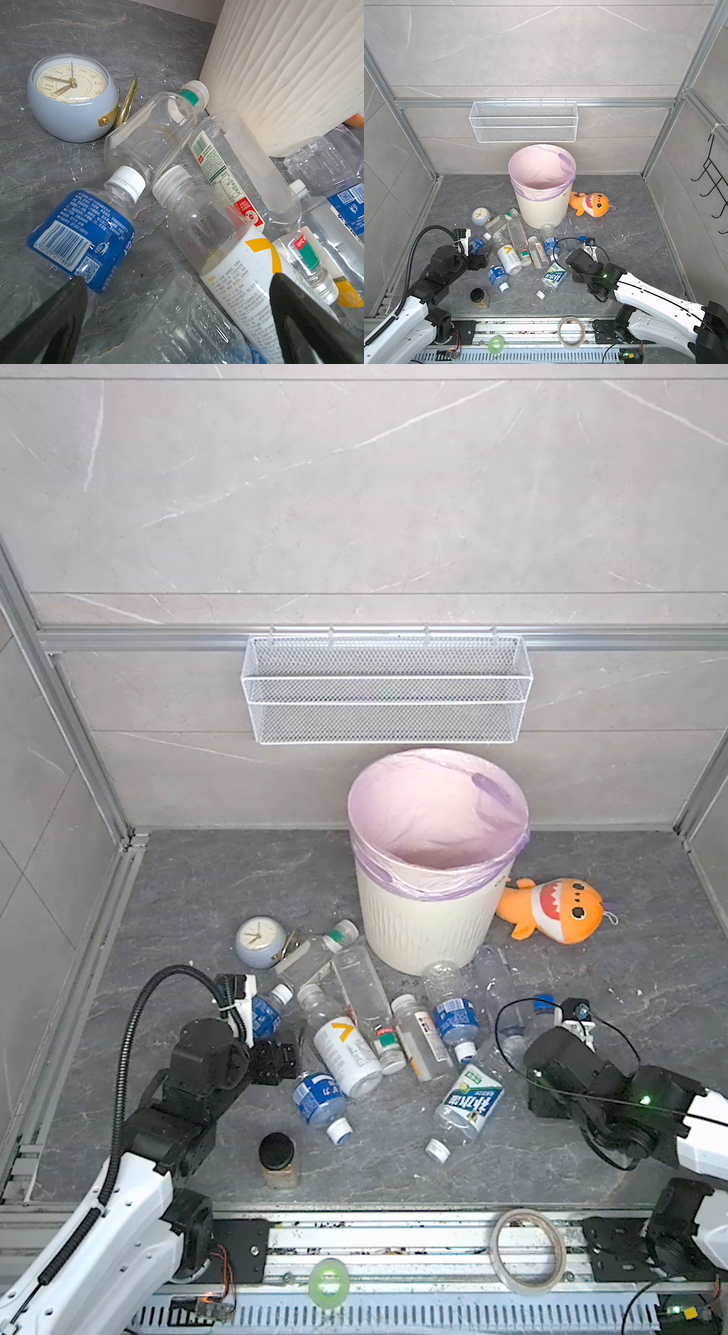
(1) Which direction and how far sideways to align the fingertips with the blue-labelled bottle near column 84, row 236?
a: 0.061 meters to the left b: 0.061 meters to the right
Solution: a
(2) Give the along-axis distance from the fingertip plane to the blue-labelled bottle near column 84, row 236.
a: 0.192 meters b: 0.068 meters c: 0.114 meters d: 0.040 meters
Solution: d
